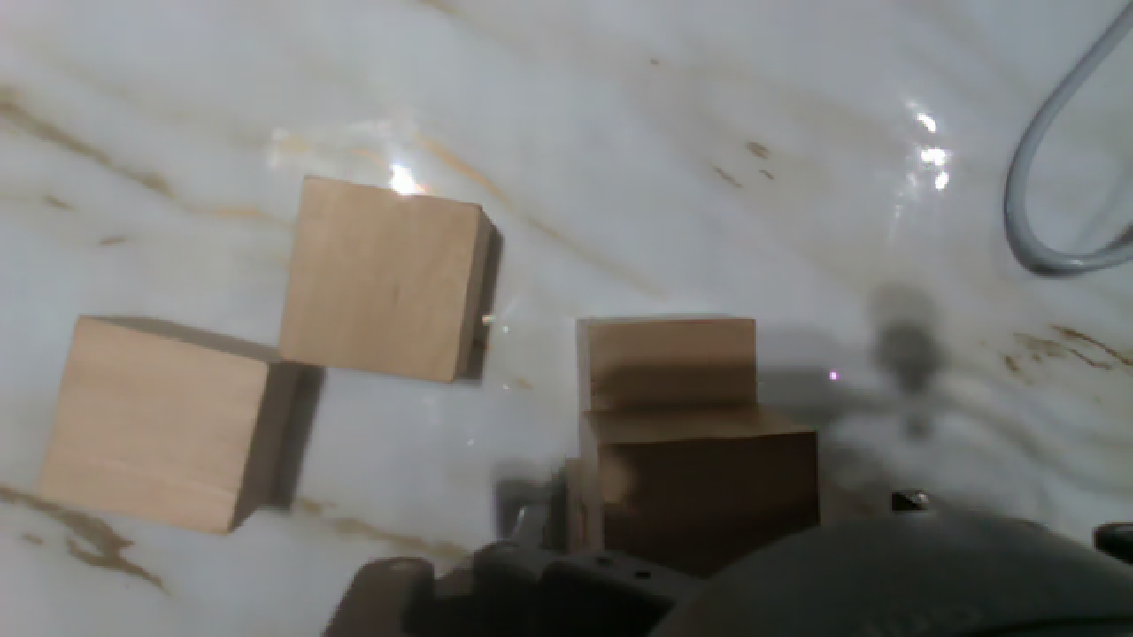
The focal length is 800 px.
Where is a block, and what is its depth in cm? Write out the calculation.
Location: (392, 248)
Edges: (371, 370), (400, 195)
Size in pixels = √((400 - 371)² + (370 - 195)²) = 177 px
Actual size ≈ 5.8 cm
Depth = focal length × actual size / size in pixels = 800 × 5.8 / 177 = 26.2 cm
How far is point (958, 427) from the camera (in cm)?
34.4
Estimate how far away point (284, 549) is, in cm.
31.9
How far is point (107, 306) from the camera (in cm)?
30.7
